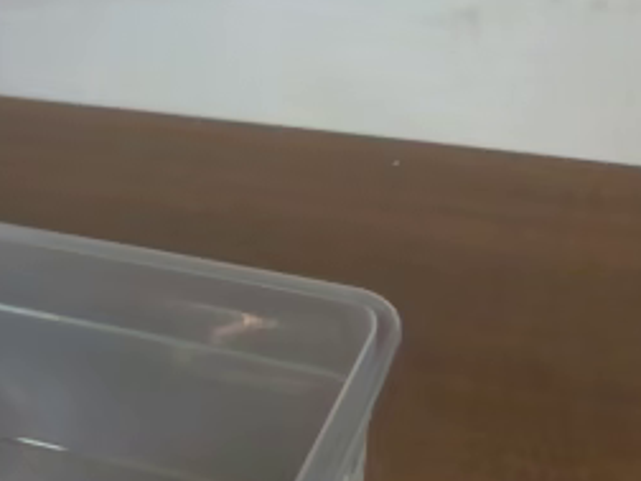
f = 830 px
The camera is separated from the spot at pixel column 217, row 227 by 52 cm.
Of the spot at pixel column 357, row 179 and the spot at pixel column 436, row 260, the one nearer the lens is the spot at pixel column 436, row 260.
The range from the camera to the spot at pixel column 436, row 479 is 33 cm.
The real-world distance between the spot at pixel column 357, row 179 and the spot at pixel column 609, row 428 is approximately 28 cm.
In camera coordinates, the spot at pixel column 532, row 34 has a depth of 58 cm.
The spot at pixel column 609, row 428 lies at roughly 35 cm from the camera.
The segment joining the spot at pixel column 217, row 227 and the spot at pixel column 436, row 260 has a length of 14 cm.
